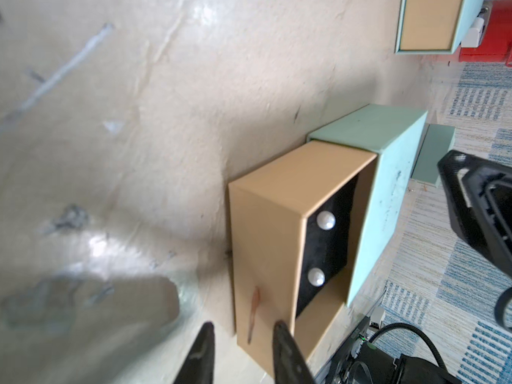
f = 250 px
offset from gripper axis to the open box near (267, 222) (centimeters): right by 0.7, up by 4.2
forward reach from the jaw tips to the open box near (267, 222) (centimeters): 0.6
